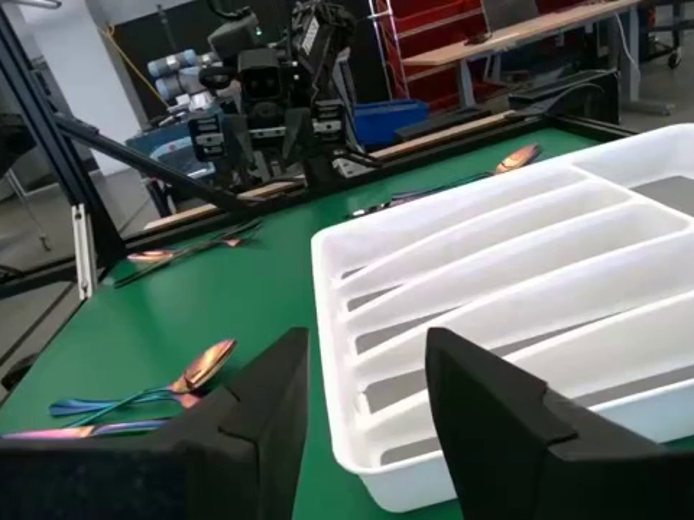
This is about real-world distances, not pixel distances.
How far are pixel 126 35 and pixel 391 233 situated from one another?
408.7 centimetres

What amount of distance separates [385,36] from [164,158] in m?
1.970

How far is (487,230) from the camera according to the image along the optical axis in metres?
0.426

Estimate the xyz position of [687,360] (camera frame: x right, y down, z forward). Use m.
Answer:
(0.192, 0.057, 0.271)

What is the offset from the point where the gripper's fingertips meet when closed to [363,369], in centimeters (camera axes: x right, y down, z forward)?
(0.6, 5.7, 21.7)

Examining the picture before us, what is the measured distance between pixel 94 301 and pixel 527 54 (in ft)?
11.910

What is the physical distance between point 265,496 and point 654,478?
0.045 m

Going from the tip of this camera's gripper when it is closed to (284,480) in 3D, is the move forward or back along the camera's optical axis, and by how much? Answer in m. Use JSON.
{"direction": "back", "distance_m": 0.034}

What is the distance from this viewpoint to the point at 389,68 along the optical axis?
11.840ft

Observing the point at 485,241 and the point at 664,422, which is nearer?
the point at 664,422

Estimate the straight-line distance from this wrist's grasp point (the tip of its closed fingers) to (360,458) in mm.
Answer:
158

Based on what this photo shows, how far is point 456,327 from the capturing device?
1.054 ft

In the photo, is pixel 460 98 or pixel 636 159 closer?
pixel 636 159

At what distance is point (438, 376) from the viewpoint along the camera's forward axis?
96 mm

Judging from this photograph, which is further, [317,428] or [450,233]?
[450,233]

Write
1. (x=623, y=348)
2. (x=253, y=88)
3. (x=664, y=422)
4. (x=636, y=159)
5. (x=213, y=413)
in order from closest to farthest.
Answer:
(x=213, y=413) < (x=664, y=422) < (x=623, y=348) < (x=636, y=159) < (x=253, y=88)

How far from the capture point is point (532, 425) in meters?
0.064

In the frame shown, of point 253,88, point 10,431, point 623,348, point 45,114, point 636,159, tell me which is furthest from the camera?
point 45,114

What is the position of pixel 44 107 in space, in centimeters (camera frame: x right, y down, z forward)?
(-43.1, -21.7, 64.0)

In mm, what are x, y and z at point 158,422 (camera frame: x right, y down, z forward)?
(-142, 122, 343)

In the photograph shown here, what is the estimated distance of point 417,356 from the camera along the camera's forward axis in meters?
0.327

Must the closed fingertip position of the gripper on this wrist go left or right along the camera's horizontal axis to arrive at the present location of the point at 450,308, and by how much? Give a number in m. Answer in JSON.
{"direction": "right", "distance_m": 0.077}

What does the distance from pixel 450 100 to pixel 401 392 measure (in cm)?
369.0

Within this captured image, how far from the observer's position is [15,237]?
4.227m

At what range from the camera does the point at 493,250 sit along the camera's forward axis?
376 millimetres

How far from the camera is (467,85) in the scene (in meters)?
3.144

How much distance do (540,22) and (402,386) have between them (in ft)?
11.843
